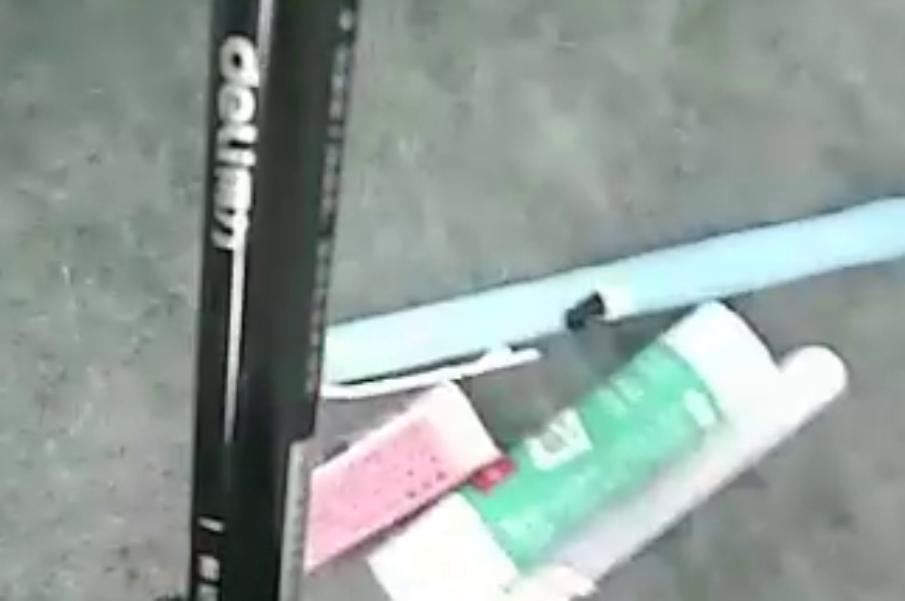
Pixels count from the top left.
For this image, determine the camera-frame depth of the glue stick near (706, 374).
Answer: 23.5 centimetres
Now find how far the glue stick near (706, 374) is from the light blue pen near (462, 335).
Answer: 4.6 centimetres
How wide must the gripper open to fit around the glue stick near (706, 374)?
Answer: 1.9 centimetres
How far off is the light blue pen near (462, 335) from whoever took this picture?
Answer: 23.8 centimetres
